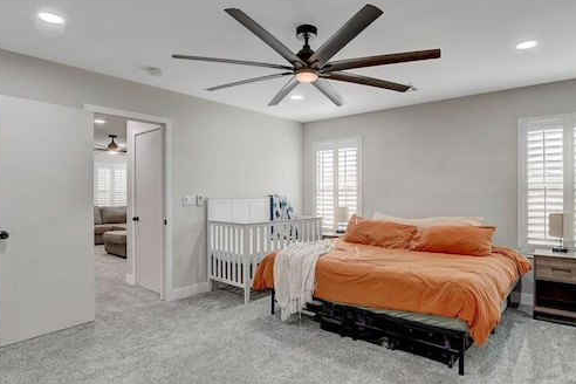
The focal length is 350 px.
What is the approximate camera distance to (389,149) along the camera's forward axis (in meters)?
5.24

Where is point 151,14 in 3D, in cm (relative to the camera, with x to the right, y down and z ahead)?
(-97, -127, 263)

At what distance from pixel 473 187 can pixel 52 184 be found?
15.6 feet

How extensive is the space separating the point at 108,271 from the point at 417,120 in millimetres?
5661

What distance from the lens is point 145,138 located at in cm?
498

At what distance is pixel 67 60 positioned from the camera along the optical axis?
11.6 ft

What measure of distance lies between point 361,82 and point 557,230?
2.71 m

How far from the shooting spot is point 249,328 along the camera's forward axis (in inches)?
135

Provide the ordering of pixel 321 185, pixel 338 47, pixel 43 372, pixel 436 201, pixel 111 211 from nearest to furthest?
pixel 338 47
pixel 43 372
pixel 436 201
pixel 321 185
pixel 111 211

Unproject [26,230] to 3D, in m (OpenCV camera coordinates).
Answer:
(-2.35, 0.35, 3.31)

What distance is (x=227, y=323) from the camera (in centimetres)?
356

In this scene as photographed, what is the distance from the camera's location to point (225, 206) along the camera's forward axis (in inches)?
200

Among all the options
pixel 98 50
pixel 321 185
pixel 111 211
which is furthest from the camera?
pixel 111 211

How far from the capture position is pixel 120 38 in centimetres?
303

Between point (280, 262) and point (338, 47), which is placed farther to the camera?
point (280, 262)

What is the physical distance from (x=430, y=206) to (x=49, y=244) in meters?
4.48

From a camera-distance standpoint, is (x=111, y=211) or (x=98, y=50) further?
(x=111, y=211)

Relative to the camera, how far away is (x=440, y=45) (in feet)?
9.77

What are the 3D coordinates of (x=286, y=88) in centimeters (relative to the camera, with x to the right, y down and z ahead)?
(0, -88, 301)

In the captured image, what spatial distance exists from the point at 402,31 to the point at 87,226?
3.51 metres

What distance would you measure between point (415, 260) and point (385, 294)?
2.35 feet

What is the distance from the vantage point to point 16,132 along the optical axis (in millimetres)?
3271
